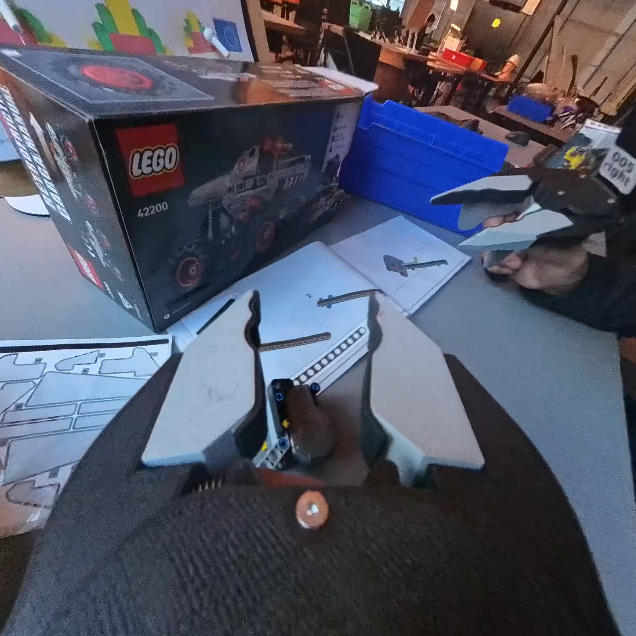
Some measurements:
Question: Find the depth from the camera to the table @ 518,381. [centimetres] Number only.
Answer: 27.2

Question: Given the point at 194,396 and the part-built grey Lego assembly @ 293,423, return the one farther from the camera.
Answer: part-built grey Lego assembly @ 293,423

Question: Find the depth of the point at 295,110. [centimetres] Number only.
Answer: 19.8

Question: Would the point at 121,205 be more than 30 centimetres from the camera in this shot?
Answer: Nope

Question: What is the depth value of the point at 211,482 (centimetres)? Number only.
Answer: 6.6

